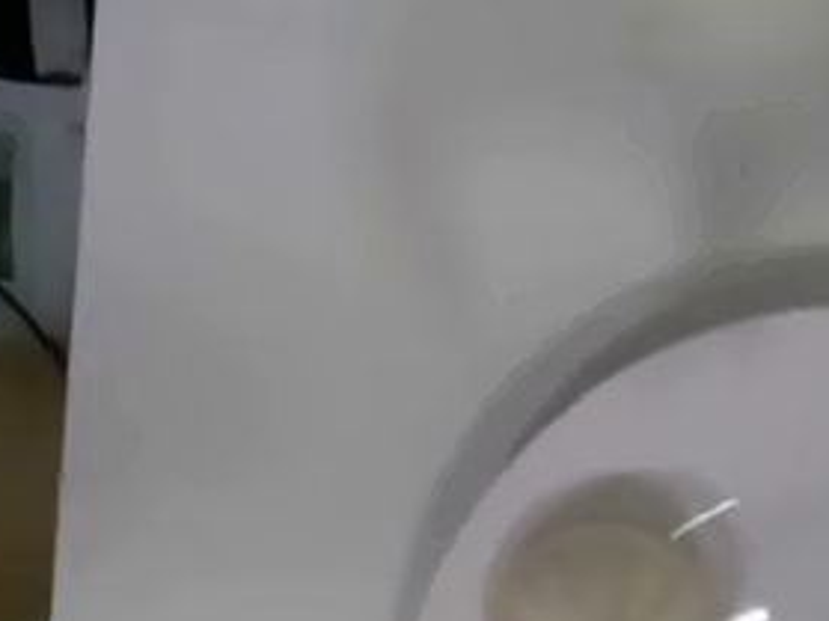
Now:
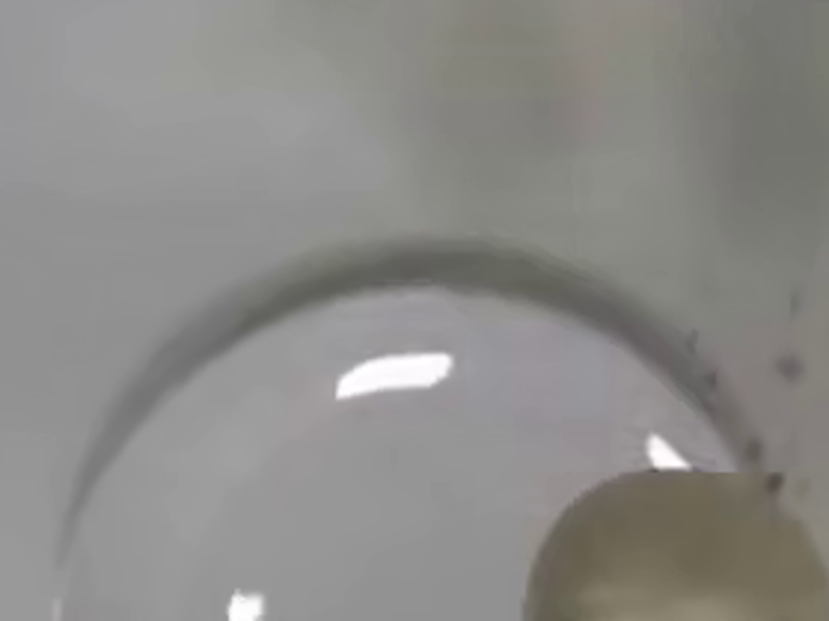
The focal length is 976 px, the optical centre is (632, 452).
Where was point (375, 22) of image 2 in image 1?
[773, 80]
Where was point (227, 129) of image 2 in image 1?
[601, 205]
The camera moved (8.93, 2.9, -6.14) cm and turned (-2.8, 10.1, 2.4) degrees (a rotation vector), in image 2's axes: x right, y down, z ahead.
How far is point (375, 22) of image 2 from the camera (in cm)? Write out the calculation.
Match in image 1: (773, 80)
Lens distortion: small
Corrected for the turn = (773, 80) rotated by (2.8, -10.1, -2.4) degrees = (584, 26)
Shift in x = 584 - 375 = 209 px
Pixels from centre = 584 - 632 = -48 px
Depth = (focal length * move right - pixels from centre * move ahead) / shift = (976 * 8.93 - (-48) * (-6.14)) / 209 = (8715.68 - 294.72) / 209 = 8420.96 / 209 = 40.3 cm
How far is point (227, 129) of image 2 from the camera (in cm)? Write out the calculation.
Match in image 1: (601, 205)
Lens distortion: small
Corrected for the turn = (601, 205) rotated by (2.8, -10.1, -2.4) degrees = (412, 152)
Shift in x = 412 - 227 = 185 px
Pixels from centre = 412 - 632 = -220 px
Depth = (focal length * move right - pixels from centre * move ahead) / shift = (976 * 8.93 - (-220) * (-6.14)) / 185 = (8715.68 - 1350.8) / 185 = 7364.88 / 185 = 39.8 cm
